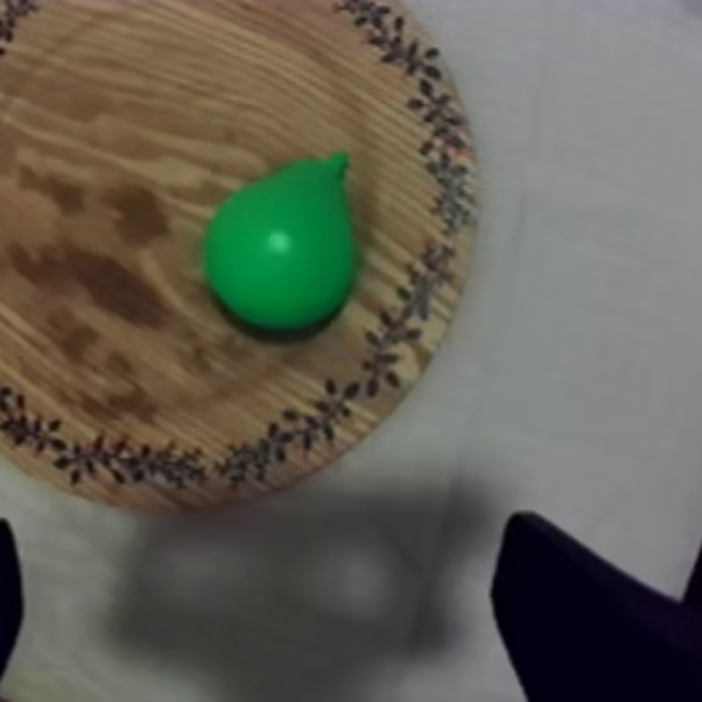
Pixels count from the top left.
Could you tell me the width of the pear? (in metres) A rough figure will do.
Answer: 0.07 m
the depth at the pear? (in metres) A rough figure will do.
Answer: 0.30 m
